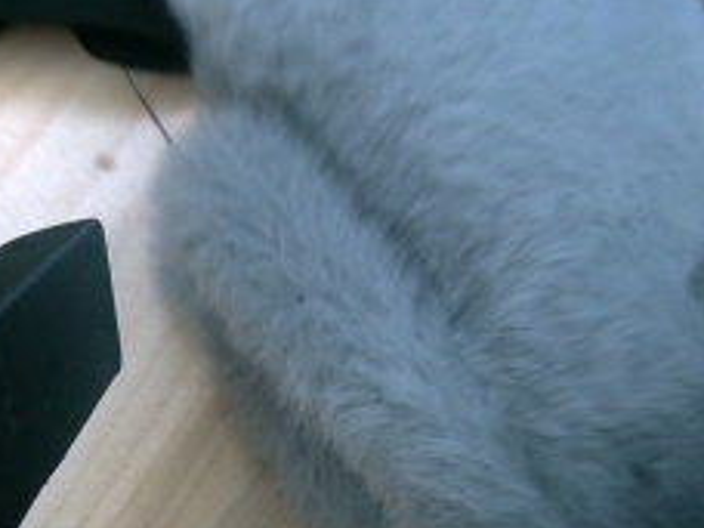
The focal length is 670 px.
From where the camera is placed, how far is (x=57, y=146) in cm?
14.2

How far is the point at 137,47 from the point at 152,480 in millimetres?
93

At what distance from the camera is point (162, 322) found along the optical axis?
0.425ft

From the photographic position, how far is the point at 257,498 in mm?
120

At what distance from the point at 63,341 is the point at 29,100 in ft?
0.281

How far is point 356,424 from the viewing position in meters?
0.083

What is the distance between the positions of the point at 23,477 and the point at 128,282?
0.066 m

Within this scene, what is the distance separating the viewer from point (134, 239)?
0.448 ft

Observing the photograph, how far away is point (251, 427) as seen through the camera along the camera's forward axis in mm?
121

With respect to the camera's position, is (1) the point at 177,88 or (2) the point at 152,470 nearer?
(2) the point at 152,470

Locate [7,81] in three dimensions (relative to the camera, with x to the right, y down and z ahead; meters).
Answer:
(-0.074, -0.039, 0.146)

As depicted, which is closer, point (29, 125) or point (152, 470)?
point (152, 470)

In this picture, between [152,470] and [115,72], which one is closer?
[152,470]

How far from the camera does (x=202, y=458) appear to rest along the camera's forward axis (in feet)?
0.402

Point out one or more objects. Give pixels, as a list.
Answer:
- grey fuzzy mitten (461, 248)

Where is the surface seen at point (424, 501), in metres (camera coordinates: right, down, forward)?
(0.009, 0.029, 0.082)

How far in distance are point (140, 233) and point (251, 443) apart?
4.8 centimetres

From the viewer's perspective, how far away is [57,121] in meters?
0.144
